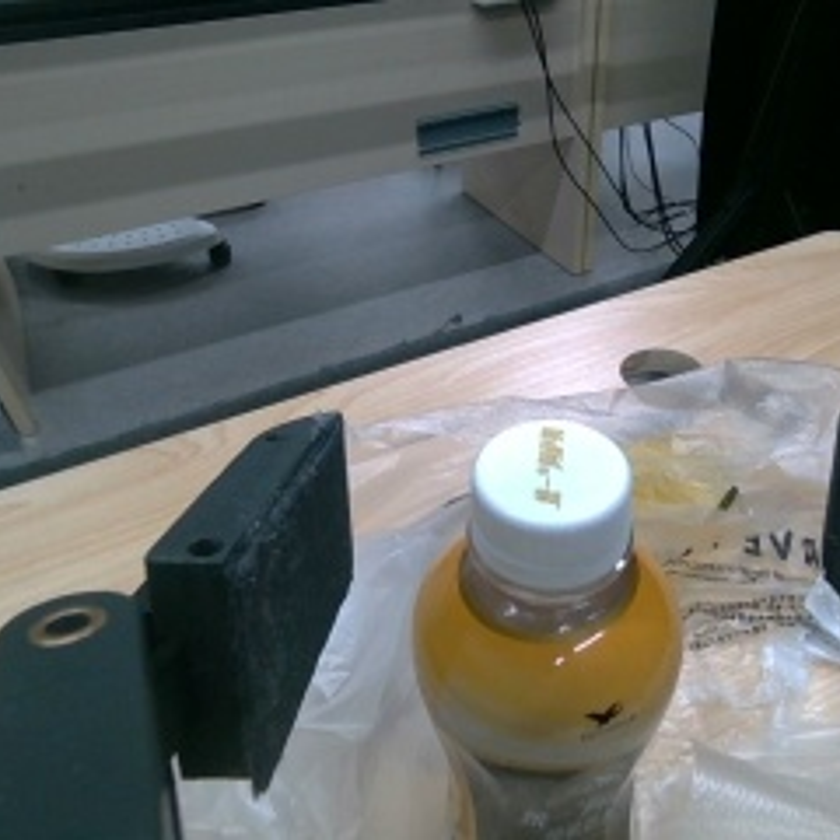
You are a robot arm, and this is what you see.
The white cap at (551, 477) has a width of 2.8 cm.
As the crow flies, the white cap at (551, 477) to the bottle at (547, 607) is 2.4 cm.
